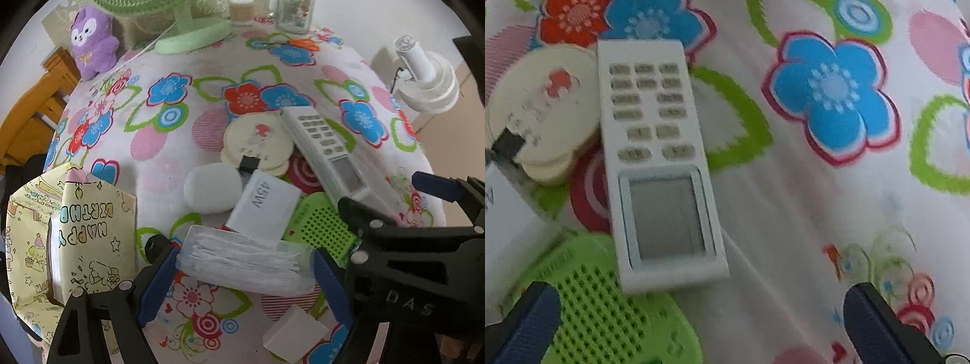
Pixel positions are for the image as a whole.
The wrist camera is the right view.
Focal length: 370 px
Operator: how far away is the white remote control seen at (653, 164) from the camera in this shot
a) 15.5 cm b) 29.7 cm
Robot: a
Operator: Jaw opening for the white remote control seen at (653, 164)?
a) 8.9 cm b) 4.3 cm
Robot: b
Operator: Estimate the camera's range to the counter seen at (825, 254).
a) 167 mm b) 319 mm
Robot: a
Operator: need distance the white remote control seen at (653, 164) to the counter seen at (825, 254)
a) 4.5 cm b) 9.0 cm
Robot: b
